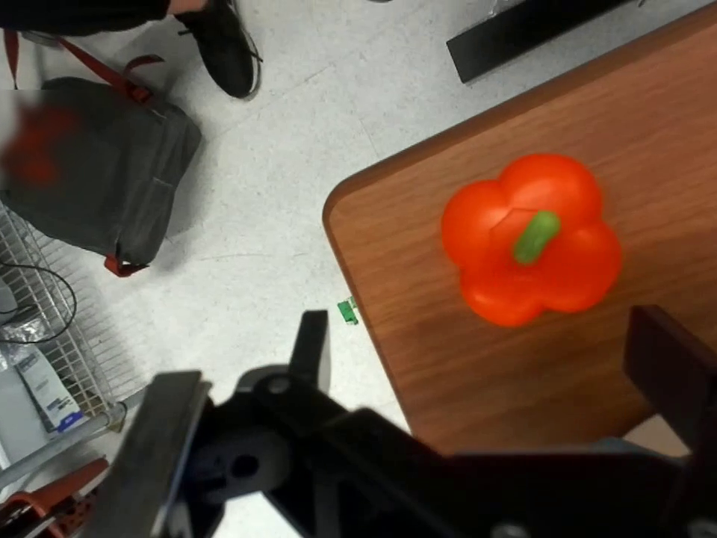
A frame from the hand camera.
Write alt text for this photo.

A gripper's view looking down at a red pepper on a wooden table, with a gray bag and a person's shoe on the pale floor nearby.

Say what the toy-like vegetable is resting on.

The red pepper is resting on a brown wooden tabletop.

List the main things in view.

In view are a red pepper with a green stem, a wooden tabletop, a dark gray bag with red straps, a black shoe, a wire rack and a black gripper.

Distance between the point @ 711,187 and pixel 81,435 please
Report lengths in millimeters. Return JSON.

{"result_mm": 1192}

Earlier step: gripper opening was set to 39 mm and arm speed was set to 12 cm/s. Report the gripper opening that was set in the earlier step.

The gripper opening was set to 39 mm.

